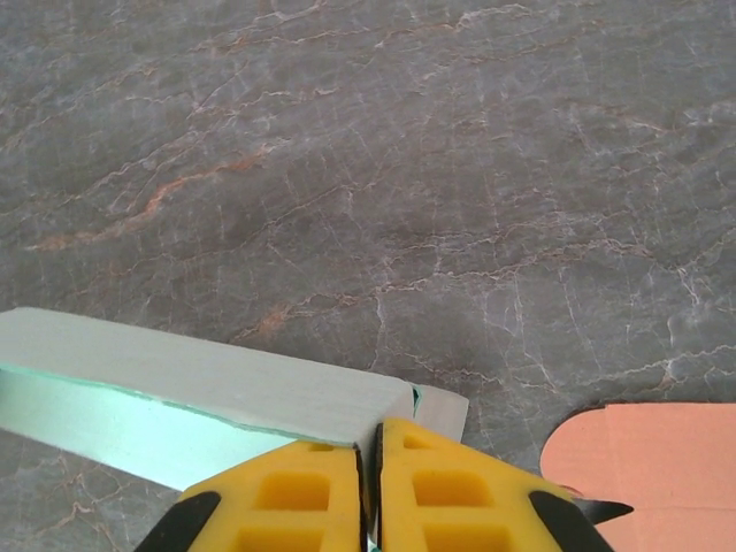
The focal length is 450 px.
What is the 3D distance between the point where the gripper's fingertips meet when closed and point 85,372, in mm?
82

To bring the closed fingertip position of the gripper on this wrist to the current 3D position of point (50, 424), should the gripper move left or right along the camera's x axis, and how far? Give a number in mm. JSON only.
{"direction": "left", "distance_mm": 96}

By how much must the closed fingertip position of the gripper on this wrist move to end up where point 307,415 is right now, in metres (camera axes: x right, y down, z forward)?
(-0.014, -0.005, 0.001)

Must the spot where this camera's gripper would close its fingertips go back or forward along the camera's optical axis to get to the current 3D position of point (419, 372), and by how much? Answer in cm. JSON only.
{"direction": "forward", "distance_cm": 13.3}

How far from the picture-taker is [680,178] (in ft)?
0.72

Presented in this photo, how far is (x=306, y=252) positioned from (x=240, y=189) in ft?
0.20

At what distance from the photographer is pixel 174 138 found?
11.39 inches

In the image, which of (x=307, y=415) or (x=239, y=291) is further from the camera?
(x=239, y=291)

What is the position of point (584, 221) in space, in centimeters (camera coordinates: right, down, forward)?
(10.6, -2.6, 22.4)

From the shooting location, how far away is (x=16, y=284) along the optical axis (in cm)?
29.2

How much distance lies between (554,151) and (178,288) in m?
0.23

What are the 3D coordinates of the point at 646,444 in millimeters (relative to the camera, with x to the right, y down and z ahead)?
(115, 72, 187)

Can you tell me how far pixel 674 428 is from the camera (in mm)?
186

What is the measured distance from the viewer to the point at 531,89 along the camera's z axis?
24.5 cm

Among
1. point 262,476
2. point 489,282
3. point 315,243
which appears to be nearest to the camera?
point 262,476

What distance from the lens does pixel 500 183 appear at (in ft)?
0.78

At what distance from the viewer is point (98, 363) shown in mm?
124

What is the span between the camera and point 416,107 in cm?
25.7

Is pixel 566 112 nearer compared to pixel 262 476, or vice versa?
pixel 262 476

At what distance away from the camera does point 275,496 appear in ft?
0.23

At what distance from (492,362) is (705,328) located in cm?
9.6

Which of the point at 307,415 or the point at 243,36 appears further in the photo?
the point at 243,36

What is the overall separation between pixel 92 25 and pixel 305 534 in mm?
396

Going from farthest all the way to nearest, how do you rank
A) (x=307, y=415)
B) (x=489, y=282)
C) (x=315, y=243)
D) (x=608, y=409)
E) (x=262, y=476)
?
1. (x=315, y=243)
2. (x=489, y=282)
3. (x=608, y=409)
4. (x=307, y=415)
5. (x=262, y=476)

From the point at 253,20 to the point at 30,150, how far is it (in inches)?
7.18

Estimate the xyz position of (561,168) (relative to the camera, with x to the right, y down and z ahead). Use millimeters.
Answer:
(98, -54, 232)

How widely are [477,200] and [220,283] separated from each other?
0.500 feet
